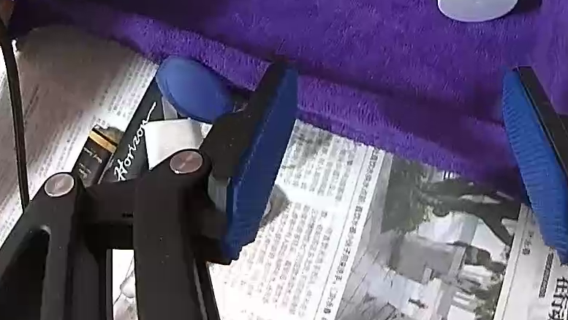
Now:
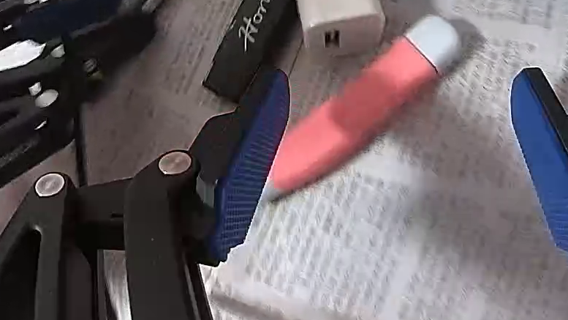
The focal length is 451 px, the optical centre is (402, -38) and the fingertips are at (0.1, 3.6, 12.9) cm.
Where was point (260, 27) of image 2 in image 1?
[128, 170]
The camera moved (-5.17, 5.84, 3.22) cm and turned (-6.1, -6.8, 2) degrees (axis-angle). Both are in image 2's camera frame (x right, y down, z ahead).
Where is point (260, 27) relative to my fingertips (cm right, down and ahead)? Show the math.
Match in image 1: (128, 170)
Lens distortion: too large to triangulate
Depth by eye ≈ 15.7 cm
Right of the camera ≈ -5.2 cm
Down from the camera ≈ 2.3 cm
From the fingertips = (right, down, depth) - fingertips = (-5.2, 2.3, 15.7) - (0.1, 3.6, 12.9) = (-5.3, -1.3, 2.8) cm
If I closed now, would that point be between the fingertips? no
